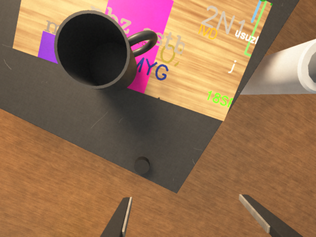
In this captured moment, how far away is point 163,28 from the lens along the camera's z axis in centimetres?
22.0

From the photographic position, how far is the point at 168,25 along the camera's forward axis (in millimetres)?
220

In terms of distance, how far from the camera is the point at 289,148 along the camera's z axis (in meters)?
1.017

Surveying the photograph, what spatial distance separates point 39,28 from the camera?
0.690 feet

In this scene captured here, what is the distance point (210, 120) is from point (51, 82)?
27.6cm

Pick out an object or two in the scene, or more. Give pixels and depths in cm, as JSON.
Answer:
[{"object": "cap", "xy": [142, 165], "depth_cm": 24.2}, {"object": "mug", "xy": [99, 51], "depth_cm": 21.6}]

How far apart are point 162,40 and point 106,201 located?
1127 mm

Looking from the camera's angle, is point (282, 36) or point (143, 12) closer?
point (143, 12)

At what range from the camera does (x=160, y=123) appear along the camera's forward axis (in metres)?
0.245

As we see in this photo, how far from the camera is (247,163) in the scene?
1017 mm

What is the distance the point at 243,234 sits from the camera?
1.118 meters

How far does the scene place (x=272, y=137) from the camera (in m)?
0.996

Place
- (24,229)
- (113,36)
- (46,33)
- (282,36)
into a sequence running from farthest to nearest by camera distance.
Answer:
(24,229) → (282,36) → (46,33) → (113,36)

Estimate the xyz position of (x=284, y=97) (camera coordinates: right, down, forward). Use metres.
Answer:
(0.867, -0.144, 0.953)

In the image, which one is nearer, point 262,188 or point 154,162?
point 154,162

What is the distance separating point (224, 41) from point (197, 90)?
8.9 cm

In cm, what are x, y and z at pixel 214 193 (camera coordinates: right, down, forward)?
(42.7, 56.0, 104.2)

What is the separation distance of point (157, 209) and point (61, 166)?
0.746 m
